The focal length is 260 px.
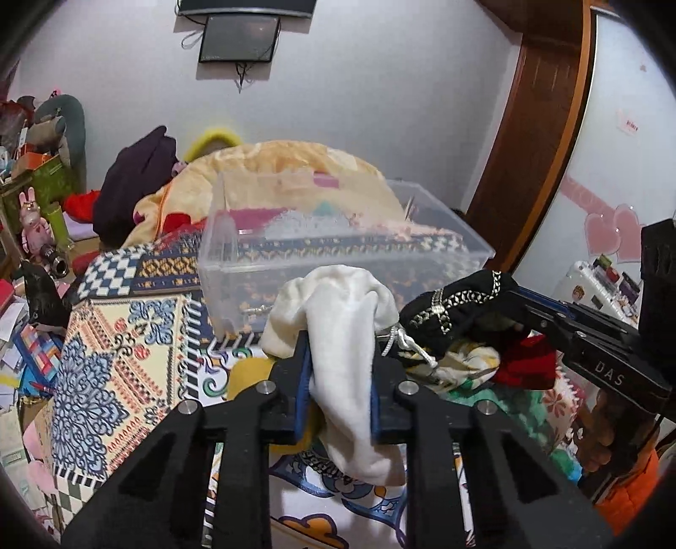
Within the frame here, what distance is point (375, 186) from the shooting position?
31.9cm

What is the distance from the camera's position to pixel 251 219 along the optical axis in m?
0.295

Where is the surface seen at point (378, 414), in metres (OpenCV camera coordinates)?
(0.012, 0.043, 0.070)

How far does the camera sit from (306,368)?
0.302 feet

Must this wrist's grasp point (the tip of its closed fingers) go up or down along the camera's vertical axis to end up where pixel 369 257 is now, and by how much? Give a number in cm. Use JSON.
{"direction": "up", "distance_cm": 4.5}

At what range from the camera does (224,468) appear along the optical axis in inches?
1.71

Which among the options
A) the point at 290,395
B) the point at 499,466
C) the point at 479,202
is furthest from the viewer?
the point at 479,202

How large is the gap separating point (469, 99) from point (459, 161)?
567 mm

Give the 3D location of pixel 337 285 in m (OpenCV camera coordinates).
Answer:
(-0.001, 0.006, 0.124)

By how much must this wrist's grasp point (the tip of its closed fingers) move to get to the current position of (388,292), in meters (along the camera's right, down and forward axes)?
(0.026, -0.024, 0.002)

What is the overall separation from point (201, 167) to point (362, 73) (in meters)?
1.206

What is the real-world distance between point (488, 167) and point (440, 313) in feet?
7.810

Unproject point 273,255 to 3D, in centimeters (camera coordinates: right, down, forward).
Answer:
(-7.1, -1.9, 27.6)

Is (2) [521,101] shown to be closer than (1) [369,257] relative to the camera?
No

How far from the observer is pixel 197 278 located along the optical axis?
0.232 metres

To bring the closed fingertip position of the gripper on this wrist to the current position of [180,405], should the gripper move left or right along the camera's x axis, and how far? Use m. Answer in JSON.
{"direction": "left", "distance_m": 0.049}

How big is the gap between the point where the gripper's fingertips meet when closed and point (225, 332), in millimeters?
104

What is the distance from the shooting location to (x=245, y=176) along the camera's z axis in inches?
10.15

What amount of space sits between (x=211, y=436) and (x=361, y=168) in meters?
0.906

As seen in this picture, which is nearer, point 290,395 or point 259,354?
point 290,395

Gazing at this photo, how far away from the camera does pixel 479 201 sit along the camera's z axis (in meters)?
2.075

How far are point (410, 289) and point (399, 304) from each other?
0.019 meters

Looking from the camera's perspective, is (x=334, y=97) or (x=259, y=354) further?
(x=334, y=97)

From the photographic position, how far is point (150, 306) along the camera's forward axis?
19.2 cm

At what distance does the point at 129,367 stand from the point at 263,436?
0.166 meters

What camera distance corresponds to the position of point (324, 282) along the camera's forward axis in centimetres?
12.6

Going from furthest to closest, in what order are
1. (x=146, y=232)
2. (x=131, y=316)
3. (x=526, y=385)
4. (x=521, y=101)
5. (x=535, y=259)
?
(x=521, y=101)
(x=535, y=259)
(x=146, y=232)
(x=131, y=316)
(x=526, y=385)
